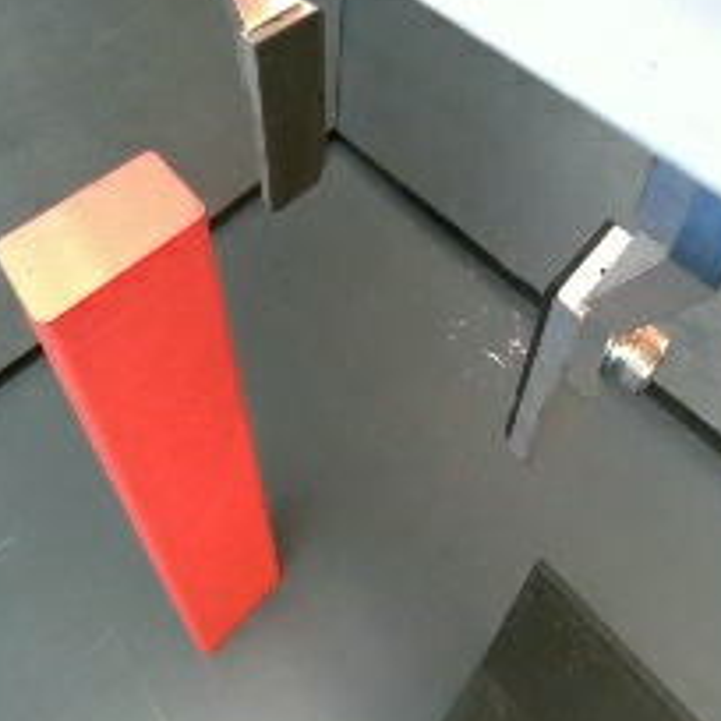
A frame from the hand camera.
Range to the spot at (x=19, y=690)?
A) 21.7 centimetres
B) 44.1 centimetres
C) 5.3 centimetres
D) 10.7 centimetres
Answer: A) 21.7 centimetres
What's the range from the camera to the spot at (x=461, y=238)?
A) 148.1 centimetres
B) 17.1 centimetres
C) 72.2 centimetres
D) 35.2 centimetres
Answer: D) 35.2 centimetres
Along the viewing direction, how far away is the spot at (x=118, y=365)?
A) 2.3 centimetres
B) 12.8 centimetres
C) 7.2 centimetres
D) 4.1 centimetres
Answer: B) 12.8 centimetres
